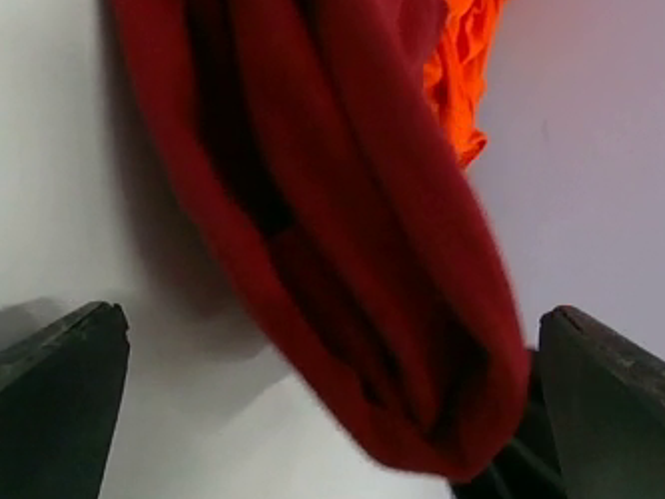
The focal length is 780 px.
Which of these two is further from the camera: the spot at pixel x=470, y=2, the spot at pixel x=232, y=296?
=> the spot at pixel x=470, y=2
How far is the spot at pixel x=570, y=40 from me, looking through this camera? Roughly is fine. Don't use digits.
=> seventy-four centimetres
How far does the camera sit from the spot at pixel x=192, y=334? Roughly is fine. Don't use digits.
=> twenty-one centimetres
What's the depth of the spot at pixel x=664, y=140 in this frame? Roughly is fine. Don't use digits.
=> seventy-two centimetres
Where along the depth axis is the spot at pixel x=444, y=34, counting from the camera? Roughly is fine. Don't use digits.
=> forty-eight centimetres
what is distance of the spot at pixel x=628, y=256 to the camera
Roughly is fine. Don't use digits.
=> seventy-three centimetres
